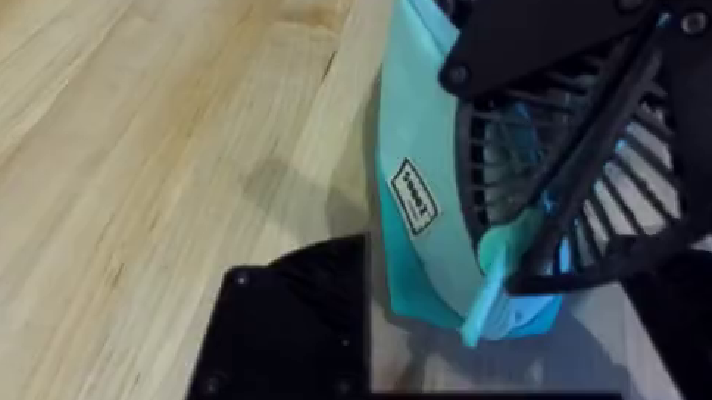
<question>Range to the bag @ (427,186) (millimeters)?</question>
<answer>Approximately 221 mm</answer>
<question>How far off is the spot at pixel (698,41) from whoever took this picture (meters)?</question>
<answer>Approximately 0.125 m</answer>
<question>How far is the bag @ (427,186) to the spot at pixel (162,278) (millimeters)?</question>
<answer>Approximately 129 mm</answer>
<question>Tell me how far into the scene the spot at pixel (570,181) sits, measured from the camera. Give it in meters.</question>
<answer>Approximately 0.150 m</answer>
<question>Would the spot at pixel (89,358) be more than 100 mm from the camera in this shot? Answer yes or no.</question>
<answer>Yes</answer>
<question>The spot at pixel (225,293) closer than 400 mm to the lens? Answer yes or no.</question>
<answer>Yes</answer>
